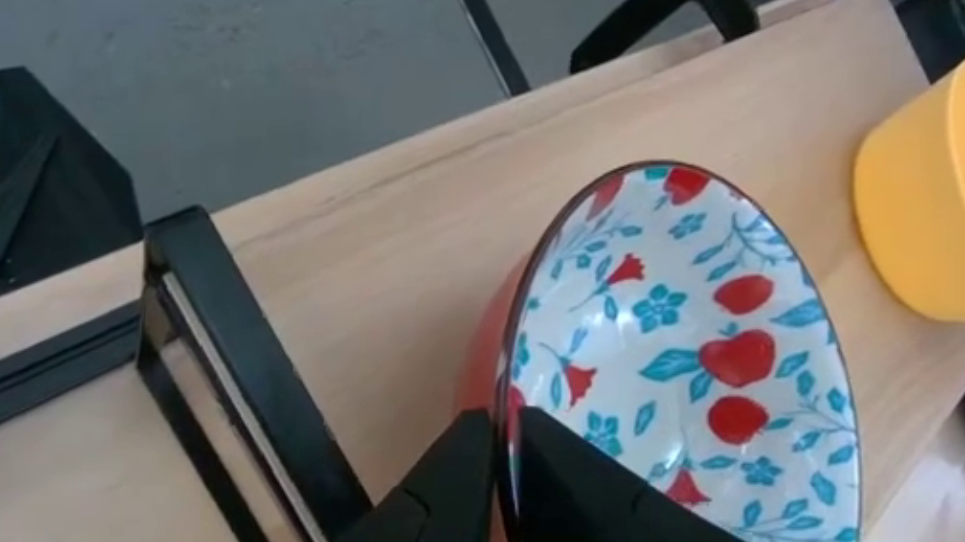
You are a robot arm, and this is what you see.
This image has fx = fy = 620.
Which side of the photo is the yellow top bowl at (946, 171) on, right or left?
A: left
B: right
B
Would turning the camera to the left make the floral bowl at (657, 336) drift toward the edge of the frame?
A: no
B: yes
B
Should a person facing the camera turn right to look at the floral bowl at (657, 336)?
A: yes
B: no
B
